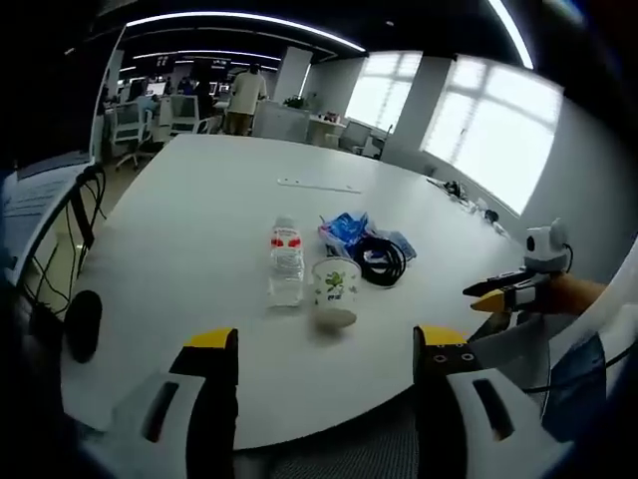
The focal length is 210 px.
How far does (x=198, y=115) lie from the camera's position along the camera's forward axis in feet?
6.057

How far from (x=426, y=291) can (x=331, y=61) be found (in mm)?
6477

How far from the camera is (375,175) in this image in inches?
40.05

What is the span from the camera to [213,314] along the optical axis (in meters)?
0.231

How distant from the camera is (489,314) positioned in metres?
0.388

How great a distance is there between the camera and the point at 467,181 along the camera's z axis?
6.865ft

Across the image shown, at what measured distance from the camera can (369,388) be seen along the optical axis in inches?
8.27

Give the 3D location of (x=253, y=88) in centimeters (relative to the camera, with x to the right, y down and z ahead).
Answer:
(-91.0, -188.2, 204.8)

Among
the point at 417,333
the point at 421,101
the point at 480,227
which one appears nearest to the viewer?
the point at 417,333

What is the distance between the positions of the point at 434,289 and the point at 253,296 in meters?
0.366

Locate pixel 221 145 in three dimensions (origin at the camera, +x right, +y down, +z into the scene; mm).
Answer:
(-454, -404, 775)

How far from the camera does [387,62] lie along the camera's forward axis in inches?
114.37

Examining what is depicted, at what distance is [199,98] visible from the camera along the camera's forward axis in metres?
1.836

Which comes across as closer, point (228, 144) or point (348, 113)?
point (228, 144)

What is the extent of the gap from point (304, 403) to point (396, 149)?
3.444 meters

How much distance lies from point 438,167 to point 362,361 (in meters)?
2.867

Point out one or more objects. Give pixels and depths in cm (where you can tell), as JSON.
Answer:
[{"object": "cable coil", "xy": [381, 261]}, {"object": "bottle", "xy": [286, 262], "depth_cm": 28.8}, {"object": "strip", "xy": [317, 184], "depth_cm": 67.9}, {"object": "bag", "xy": [349, 228], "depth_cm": 43.2}, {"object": "cup", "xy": [336, 289], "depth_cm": 26.3}, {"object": "table", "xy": [179, 230], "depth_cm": 32.3}]

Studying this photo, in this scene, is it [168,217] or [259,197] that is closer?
[168,217]
